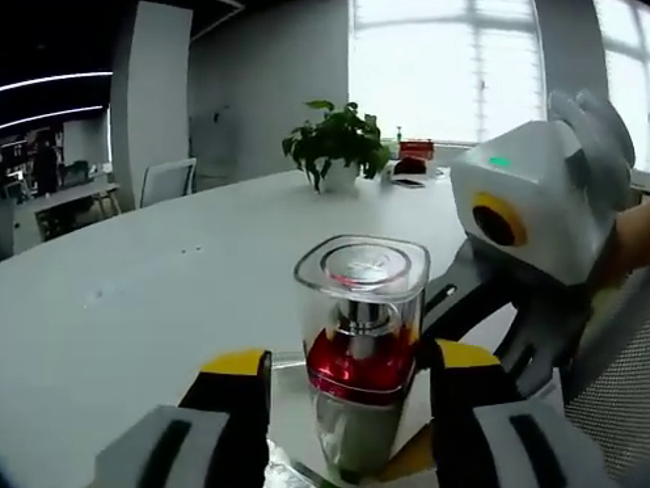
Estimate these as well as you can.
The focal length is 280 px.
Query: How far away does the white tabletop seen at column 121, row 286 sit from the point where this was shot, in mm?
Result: 370 mm.
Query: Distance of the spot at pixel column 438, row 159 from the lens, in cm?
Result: 210.1 cm.
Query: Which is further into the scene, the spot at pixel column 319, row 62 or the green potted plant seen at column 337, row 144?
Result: The spot at pixel column 319, row 62.
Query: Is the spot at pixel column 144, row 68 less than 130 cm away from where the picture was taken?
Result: No.
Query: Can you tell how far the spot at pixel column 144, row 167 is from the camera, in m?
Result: 2.192 m.
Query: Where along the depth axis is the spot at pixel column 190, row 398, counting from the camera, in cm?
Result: 7.1 cm.
